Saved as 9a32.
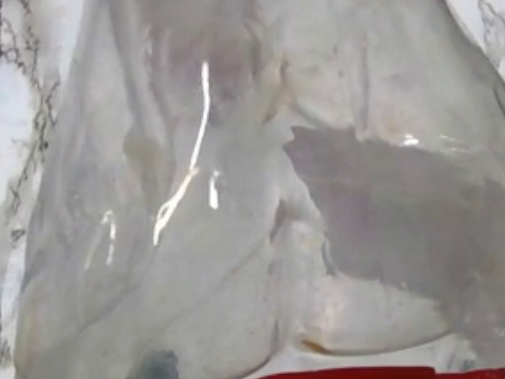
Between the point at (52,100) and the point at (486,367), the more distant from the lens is the point at (52,100).
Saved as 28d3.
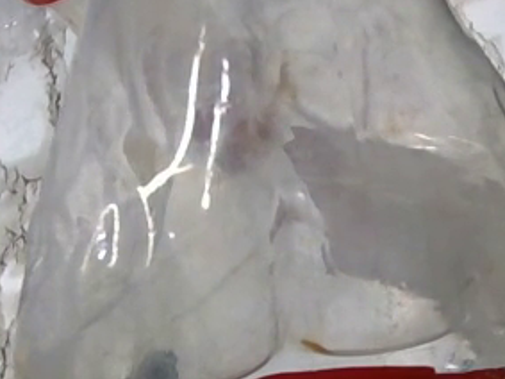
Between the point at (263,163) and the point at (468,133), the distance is 2.1 cm.
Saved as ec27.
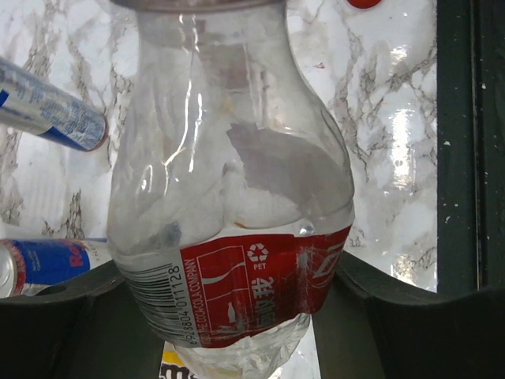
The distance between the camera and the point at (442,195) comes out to 27.9 cm.
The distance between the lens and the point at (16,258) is 20.8 cm.
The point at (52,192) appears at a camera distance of 36.5 cm.
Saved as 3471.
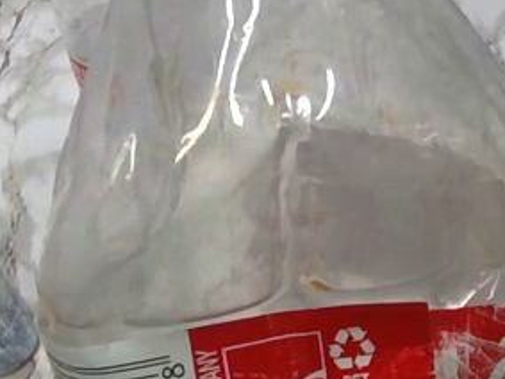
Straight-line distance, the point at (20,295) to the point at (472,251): 38.6 cm.
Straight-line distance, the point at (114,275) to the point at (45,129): 48.9 cm.
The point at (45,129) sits 54.0 cm from the camera.
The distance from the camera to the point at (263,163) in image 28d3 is 7.2 cm.
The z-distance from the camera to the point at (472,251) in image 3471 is 7.1 cm.
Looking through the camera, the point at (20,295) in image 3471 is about 41.9 cm away.
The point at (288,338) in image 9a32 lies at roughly 6.9 cm from the camera.
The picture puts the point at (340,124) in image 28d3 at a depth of 7.2 cm.
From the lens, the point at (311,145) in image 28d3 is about 7.2 cm away.
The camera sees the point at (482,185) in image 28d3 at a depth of 6.9 cm.
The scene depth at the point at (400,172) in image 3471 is 7.2 cm.
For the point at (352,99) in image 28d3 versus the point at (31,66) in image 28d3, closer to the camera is the point at (352,99) in image 28d3.
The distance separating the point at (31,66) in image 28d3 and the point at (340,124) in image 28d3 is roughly 38.8 cm.
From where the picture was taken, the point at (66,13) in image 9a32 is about 35.4 cm away.
